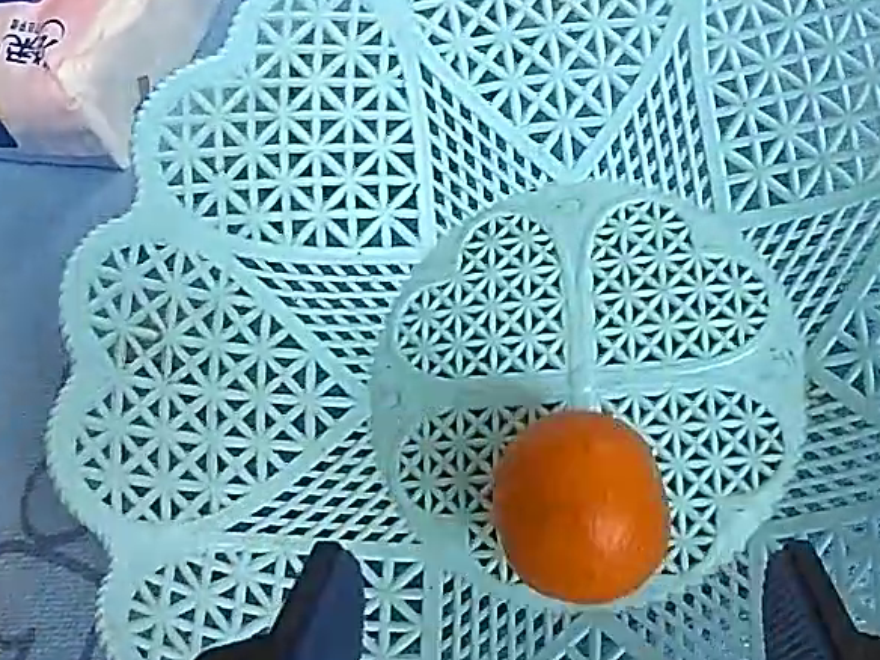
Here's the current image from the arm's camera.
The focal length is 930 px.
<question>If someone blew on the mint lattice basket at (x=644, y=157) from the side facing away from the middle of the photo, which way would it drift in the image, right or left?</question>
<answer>left</answer>
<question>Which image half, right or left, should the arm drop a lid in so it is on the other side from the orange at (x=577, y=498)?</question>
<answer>left</answer>
